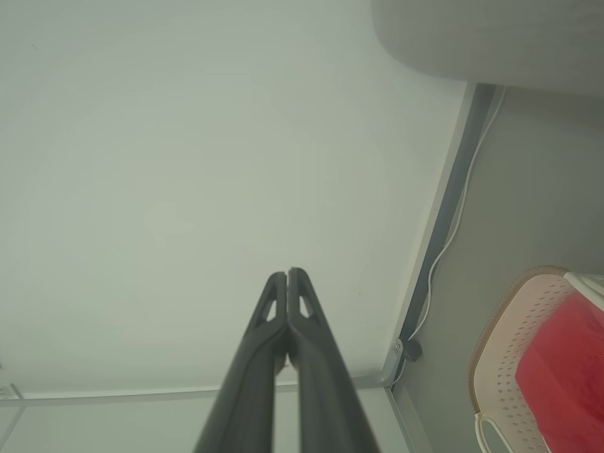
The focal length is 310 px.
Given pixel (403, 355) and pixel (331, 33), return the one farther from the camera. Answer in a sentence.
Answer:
It would be pixel (403, 355).
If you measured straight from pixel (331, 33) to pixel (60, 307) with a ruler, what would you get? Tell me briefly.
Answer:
Somewhere around 89.1 cm.
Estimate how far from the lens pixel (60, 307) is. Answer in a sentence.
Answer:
It's roughly 73.9 cm from the lens.
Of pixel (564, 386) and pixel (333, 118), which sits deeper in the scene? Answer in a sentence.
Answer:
It would be pixel (333, 118).
